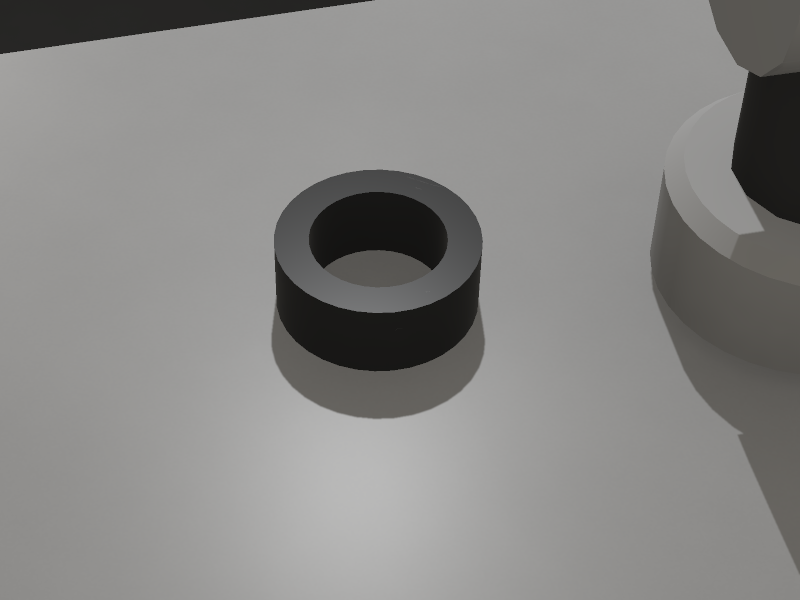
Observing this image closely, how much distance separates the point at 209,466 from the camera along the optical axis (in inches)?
14.93

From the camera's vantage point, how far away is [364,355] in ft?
1.300

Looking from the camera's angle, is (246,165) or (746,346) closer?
(746,346)

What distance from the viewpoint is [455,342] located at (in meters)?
0.405

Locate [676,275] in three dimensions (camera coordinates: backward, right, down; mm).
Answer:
(-403, 63, -6)

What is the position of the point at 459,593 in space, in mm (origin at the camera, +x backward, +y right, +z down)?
(-357, 12, 60)

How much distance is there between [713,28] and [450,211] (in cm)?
12.7

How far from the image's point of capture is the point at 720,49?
488mm

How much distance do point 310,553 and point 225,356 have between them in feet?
0.195

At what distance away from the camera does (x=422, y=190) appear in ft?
1.362

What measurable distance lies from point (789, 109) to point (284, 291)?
119 mm

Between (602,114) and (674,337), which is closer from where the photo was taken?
(674,337)

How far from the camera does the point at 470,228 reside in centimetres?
40.6

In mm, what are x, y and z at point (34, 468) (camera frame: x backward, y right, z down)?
(-378, -79, 36)

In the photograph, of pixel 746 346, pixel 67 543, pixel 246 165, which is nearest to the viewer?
pixel 67 543

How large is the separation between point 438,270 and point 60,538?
4.02 inches

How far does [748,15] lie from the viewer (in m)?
0.353

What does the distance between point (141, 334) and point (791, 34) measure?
0.164 m

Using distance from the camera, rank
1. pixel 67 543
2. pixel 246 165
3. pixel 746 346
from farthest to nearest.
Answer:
pixel 246 165 > pixel 746 346 > pixel 67 543

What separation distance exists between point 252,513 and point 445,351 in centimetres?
6.3

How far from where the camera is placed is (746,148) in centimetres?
38.8

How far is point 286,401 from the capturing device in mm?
393
